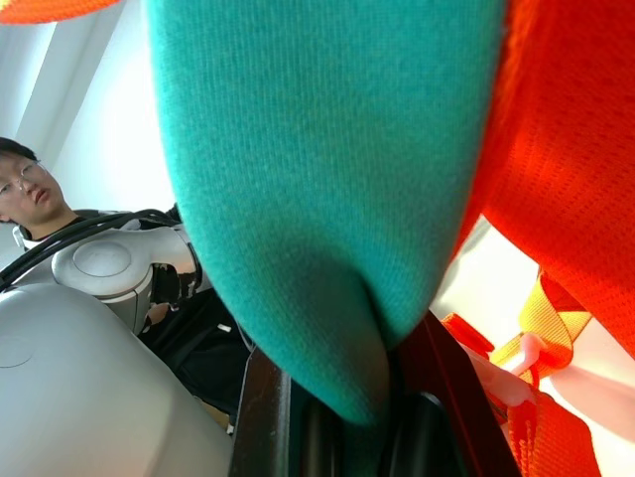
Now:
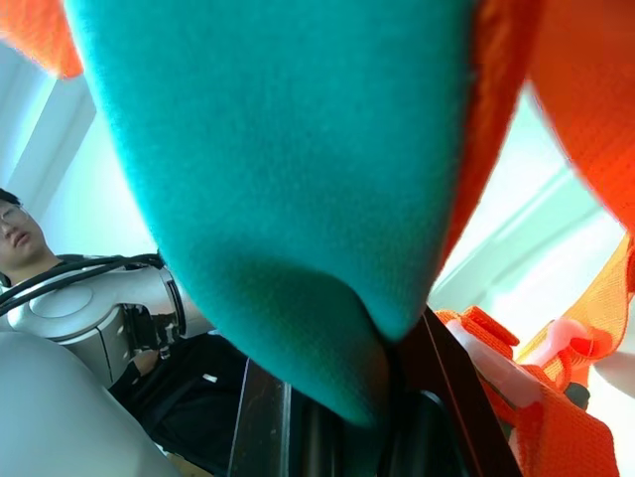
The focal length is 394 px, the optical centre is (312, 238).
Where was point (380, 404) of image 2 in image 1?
on the gripper
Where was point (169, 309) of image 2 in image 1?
[192, 268]
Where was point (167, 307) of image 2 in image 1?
[190, 266]
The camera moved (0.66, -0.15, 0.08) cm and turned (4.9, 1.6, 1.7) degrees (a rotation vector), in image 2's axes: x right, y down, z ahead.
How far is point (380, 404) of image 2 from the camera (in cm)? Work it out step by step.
In image 1: it moves with the camera, so can't triangulate
Estimated depth: about 6.0 cm
